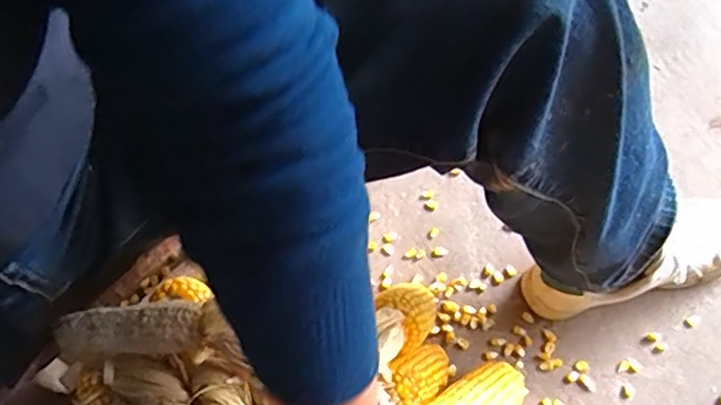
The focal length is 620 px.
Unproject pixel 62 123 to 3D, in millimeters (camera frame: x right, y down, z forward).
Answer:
(-174, -46, 360)

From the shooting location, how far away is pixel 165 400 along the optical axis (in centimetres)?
43.4

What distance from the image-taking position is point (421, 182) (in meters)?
0.76

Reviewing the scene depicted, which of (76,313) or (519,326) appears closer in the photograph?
(76,313)

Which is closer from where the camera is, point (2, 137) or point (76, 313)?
point (2, 137)

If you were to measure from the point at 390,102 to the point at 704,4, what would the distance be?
716 mm

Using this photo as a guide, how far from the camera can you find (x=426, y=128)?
0.34 m

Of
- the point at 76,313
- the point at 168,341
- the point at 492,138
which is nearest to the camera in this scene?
the point at 492,138

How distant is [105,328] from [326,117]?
0.31 metres

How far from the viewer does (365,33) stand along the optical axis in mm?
331

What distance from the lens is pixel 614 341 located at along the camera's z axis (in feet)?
2.16

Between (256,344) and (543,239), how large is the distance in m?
0.32

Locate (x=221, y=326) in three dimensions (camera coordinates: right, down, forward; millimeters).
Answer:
(-96, 86, 427)

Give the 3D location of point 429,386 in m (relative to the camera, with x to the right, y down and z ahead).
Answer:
(0.061, 0.162, 0.544)

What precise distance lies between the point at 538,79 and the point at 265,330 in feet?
0.64

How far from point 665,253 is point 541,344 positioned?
15.6cm

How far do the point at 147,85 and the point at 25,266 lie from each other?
222mm

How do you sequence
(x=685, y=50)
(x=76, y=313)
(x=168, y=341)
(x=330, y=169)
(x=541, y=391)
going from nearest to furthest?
1. (x=330, y=169)
2. (x=168, y=341)
3. (x=76, y=313)
4. (x=541, y=391)
5. (x=685, y=50)

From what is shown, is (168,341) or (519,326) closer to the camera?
(168,341)

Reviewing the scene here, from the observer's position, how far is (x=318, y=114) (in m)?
0.24

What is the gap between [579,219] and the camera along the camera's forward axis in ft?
1.60

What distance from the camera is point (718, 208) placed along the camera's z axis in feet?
2.25

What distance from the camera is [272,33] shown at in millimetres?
218
